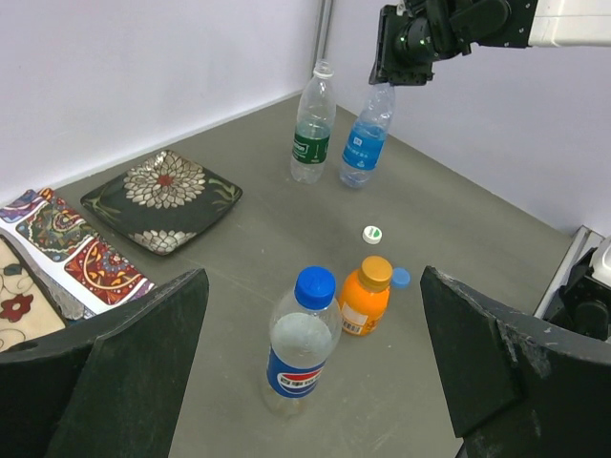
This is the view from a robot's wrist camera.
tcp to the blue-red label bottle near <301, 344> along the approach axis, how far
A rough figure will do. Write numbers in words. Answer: Five centimetres.
